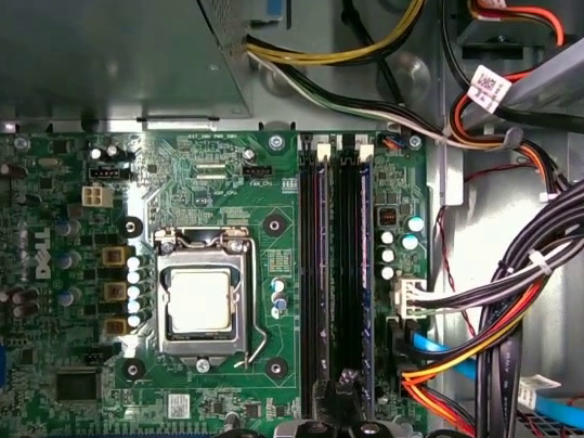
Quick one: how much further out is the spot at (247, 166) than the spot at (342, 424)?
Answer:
about 9.9 cm
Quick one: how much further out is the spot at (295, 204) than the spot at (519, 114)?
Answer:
about 6.6 cm
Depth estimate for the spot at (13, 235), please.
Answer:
about 22.9 cm
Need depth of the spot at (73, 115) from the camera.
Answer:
about 23.1 cm
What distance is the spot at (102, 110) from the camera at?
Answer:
about 22.2 cm
